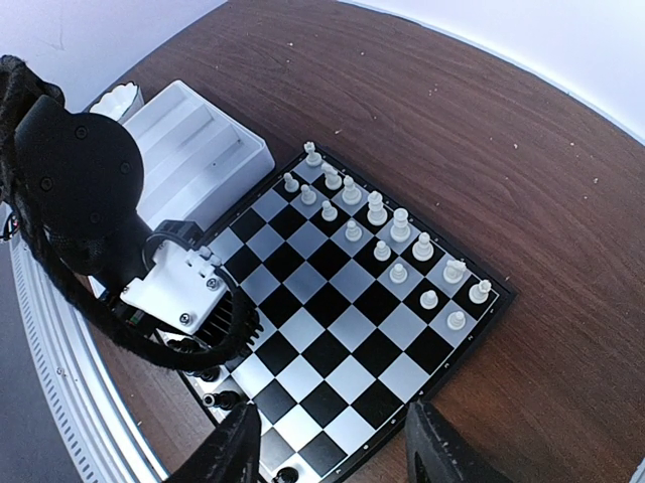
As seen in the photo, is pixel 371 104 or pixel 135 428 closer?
pixel 135 428

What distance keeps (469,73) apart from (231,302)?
0.45 metres

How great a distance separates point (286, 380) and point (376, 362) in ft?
0.26

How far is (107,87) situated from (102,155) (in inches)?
30.49

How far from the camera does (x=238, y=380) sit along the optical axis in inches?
11.39

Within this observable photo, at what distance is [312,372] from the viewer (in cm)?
28.2

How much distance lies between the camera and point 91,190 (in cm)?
12.1

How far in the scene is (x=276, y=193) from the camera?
1.222 ft

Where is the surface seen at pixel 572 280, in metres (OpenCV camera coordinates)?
(0.248, 0.042, 0.284)

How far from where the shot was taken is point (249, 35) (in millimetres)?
585

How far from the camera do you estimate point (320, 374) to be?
28.0 centimetres

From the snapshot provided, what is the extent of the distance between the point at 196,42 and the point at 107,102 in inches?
9.29

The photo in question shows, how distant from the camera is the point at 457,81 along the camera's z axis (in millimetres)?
428

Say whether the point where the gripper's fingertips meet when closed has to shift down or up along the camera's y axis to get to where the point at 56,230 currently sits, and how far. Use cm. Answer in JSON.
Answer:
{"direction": "up", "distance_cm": 5.8}

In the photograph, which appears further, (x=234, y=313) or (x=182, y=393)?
(x=182, y=393)

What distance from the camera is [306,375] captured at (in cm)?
28.2

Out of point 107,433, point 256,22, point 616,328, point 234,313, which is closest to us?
point 234,313

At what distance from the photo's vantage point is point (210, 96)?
1.674 ft

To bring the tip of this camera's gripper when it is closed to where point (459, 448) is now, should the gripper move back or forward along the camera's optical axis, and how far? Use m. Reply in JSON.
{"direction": "back", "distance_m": 0.027}

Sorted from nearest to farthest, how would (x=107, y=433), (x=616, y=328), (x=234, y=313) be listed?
(x=234, y=313) → (x=616, y=328) → (x=107, y=433)

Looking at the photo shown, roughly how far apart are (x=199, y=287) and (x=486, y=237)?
0.896 feet

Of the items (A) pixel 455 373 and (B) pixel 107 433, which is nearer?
(A) pixel 455 373

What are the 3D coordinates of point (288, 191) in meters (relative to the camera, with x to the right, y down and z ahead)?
(-0.042, -0.052, 0.370)

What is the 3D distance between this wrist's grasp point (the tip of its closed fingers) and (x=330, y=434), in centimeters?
19.7

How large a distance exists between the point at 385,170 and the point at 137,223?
26.9 centimetres

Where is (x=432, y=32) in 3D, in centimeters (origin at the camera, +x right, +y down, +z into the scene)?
(17.9, -35.2, 49.1)

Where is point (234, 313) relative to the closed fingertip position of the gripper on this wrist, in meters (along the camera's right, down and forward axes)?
(-0.051, -0.015, 0.082)
